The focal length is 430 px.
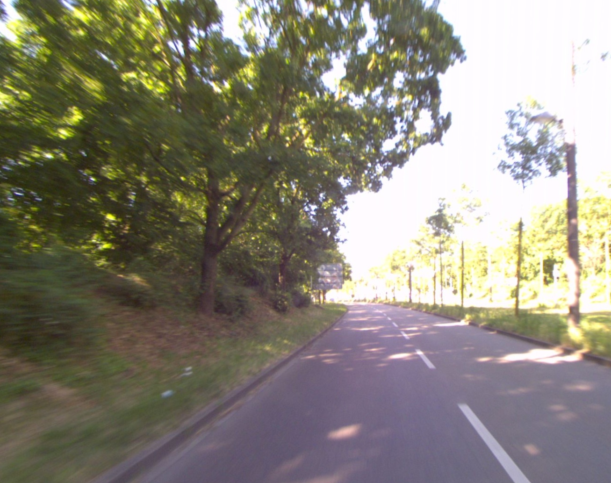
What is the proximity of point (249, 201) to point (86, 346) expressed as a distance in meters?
8.60

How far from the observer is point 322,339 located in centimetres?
1624

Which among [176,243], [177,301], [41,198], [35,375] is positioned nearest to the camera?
[35,375]

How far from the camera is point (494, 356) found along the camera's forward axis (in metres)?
9.67

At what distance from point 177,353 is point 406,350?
6.09 m

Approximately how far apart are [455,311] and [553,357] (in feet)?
50.7

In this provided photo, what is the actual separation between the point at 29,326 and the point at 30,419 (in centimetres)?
124

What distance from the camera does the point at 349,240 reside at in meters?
24.4

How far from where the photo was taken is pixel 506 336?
13.2m

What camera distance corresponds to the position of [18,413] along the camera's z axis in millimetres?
4941

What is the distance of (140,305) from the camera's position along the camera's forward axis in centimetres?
985

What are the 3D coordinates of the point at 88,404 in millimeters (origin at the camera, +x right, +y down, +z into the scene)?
(-2551, 2001, 5487)

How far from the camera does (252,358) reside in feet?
32.0

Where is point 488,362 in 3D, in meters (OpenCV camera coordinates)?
(4.23, 2.76, 8.95)

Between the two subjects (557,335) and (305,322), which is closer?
(557,335)

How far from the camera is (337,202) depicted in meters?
20.7

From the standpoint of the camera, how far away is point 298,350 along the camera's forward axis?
1225cm

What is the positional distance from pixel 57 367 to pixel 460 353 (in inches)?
344

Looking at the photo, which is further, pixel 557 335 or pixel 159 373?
pixel 557 335

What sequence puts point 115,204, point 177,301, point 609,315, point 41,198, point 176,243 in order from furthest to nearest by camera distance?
point 609,315 > point 176,243 > point 115,204 > point 177,301 > point 41,198

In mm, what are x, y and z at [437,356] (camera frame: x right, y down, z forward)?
(3450, 2953, 10256)

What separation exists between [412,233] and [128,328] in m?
37.6

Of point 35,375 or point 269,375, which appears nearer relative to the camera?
point 35,375
